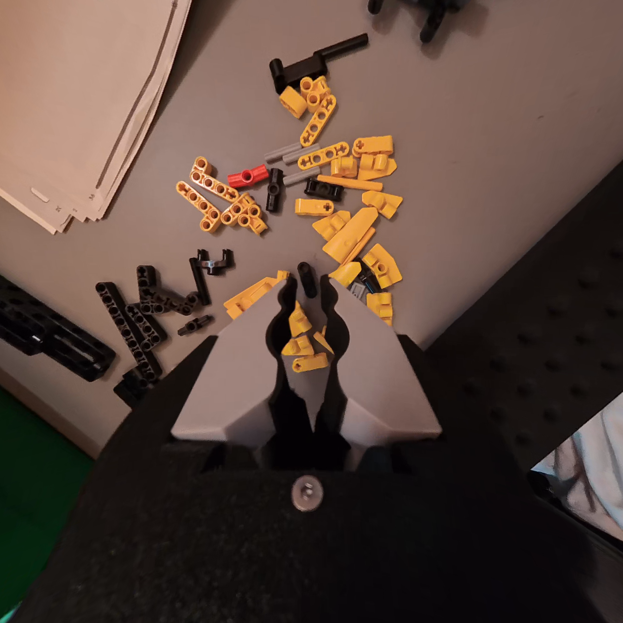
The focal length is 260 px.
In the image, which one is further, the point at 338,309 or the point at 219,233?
the point at 219,233

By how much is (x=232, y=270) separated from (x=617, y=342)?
23.1 cm

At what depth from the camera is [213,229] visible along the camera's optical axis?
16.2 cm

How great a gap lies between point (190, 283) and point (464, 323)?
176 millimetres

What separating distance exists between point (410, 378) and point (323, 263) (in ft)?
0.345

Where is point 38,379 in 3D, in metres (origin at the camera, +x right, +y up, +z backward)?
(-0.192, -0.048, -0.184)

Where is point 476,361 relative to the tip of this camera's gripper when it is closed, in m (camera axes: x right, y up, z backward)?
(0.097, -0.044, 0.000)

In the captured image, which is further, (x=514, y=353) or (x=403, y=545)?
(x=514, y=353)

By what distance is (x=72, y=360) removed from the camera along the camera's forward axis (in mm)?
173

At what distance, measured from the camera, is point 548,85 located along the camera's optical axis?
15.0cm

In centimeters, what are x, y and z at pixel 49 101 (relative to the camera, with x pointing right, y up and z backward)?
(-15.6, 12.5, -15.5)

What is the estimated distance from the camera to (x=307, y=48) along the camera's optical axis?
0.150 meters

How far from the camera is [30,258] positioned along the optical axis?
172 millimetres

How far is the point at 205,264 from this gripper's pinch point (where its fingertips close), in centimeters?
6.8

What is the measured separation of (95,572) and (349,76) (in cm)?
21.7

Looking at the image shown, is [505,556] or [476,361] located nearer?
[505,556]

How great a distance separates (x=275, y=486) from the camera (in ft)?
0.166

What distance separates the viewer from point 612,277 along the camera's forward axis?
144mm

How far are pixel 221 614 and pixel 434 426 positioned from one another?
5.4 centimetres

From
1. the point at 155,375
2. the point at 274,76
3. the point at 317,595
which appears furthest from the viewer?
the point at 155,375

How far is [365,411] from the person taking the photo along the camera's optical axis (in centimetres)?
6.9

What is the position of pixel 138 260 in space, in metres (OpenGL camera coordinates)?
(-0.113, 0.033, -0.171)

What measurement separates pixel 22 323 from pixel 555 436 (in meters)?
0.334

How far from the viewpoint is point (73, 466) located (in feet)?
0.585

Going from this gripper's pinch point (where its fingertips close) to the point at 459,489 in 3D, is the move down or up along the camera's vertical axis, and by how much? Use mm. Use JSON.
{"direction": "down", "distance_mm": 51}

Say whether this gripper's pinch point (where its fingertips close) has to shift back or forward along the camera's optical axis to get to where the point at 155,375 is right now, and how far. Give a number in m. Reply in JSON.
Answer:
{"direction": "forward", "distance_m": 0.021}

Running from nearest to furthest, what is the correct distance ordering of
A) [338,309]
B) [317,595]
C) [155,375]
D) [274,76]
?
1. [317,595]
2. [338,309]
3. [274,76]
4. [155,375]
